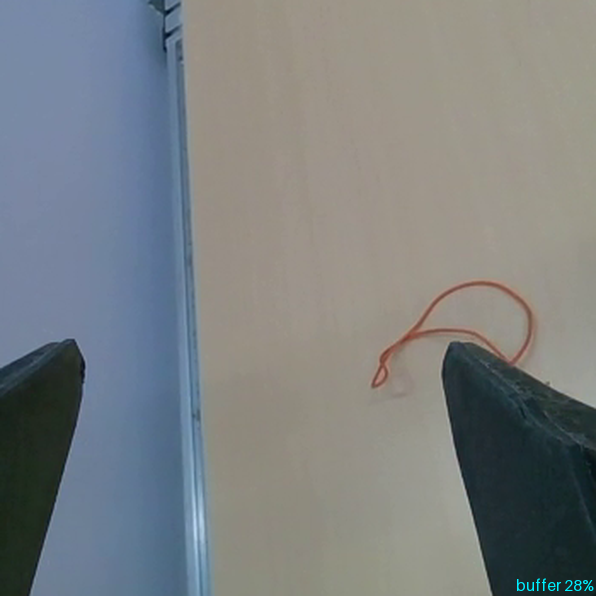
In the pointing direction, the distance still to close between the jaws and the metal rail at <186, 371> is 17 centimeters.
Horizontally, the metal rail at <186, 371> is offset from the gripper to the left.
